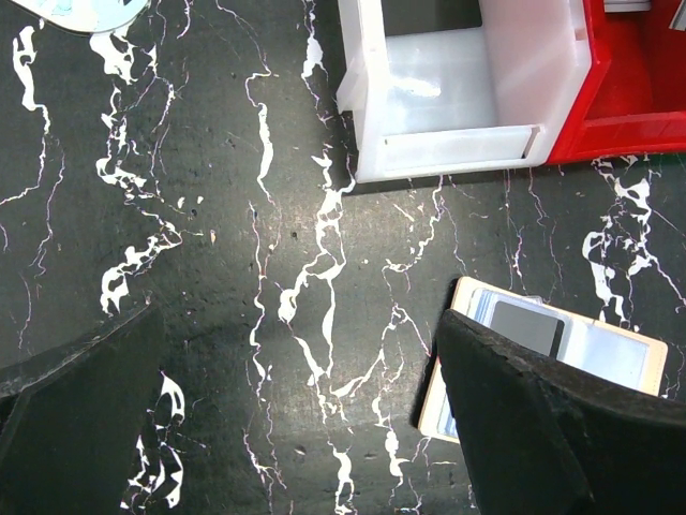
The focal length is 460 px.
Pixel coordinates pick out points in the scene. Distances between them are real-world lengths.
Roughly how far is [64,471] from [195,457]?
0.209 meters

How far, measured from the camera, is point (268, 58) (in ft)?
0.977

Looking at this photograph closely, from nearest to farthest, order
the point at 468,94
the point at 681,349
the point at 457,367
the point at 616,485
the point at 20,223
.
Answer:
the point at 616,485 < the point at 457,367 < the point at 20,223 < the point at 468,94 < the point at 681,349

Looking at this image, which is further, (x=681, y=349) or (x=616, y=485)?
(x=681, y=349)

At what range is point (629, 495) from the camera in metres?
0.065

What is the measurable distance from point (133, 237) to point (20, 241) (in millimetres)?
66

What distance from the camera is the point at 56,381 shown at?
0.268 feet

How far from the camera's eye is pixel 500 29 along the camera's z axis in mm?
311

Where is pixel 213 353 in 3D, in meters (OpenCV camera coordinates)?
(-0.080, 0.059, 0.280)

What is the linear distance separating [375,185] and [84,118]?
0.615ft

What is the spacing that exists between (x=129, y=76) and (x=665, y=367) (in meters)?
0.412

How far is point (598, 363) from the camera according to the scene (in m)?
0.322

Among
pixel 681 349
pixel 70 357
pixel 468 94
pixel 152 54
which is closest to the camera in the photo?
pixel 70 357

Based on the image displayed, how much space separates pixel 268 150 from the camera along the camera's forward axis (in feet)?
0.965

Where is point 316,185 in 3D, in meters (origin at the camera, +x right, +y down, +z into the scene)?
(-0.017, -0.046, 0.299)

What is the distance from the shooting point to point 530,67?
0.286m

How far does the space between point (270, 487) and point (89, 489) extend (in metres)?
0.209

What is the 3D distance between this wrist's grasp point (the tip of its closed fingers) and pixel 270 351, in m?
0.147

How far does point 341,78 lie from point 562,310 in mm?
213

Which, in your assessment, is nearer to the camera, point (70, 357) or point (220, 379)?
point (70, 357)

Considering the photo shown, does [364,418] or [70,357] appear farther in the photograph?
[364,418]

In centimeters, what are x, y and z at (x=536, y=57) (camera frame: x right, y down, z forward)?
(11.2, -11.7, 28.0)

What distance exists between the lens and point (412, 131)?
1.022 feet

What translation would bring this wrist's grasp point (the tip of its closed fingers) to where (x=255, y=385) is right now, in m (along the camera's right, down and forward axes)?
(-0.040, 0.060, 0.135)

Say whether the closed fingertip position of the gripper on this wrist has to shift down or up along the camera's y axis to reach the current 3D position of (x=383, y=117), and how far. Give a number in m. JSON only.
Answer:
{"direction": "up", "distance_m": 0.092}

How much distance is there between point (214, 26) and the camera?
0.957 feet

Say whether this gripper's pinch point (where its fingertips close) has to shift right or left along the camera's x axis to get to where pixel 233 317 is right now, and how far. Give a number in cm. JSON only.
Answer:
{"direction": "left", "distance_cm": 5.4}
